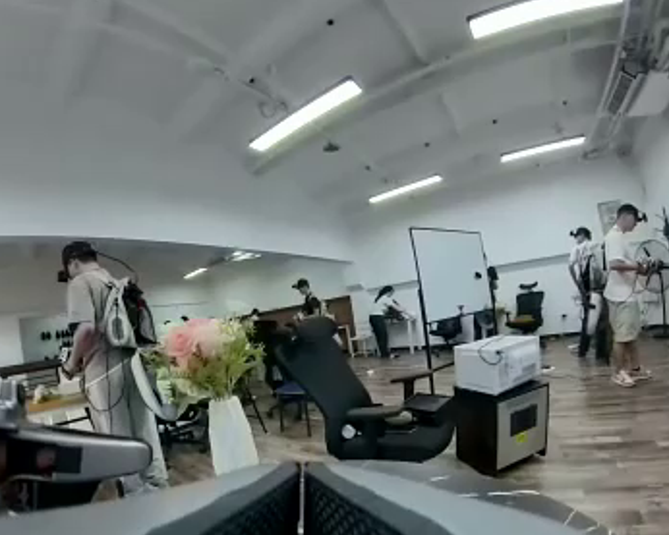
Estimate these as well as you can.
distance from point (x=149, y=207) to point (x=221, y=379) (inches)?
~131 in
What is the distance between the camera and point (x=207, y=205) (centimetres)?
~365 cm
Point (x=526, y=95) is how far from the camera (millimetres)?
~3330 mm
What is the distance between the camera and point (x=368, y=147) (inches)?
~174 in
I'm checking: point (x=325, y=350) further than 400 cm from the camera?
nope
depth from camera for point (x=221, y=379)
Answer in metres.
~0.38 m
